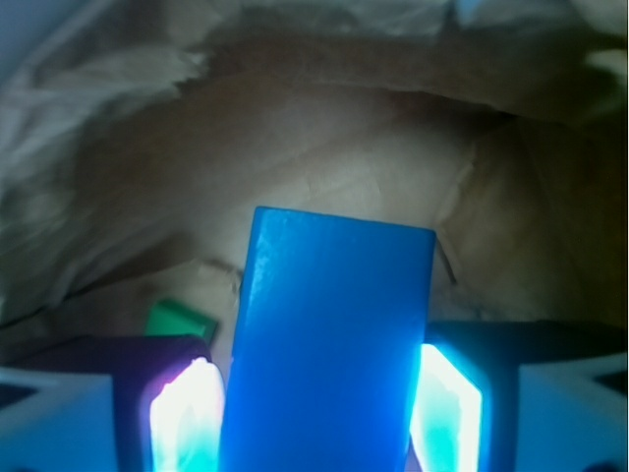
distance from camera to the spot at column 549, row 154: 0.127 m
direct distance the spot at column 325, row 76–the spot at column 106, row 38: 0.062 m
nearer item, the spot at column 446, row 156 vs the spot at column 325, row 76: the spot at column 325, row 76
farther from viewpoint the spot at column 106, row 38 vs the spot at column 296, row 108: the spot at column 296, row 108
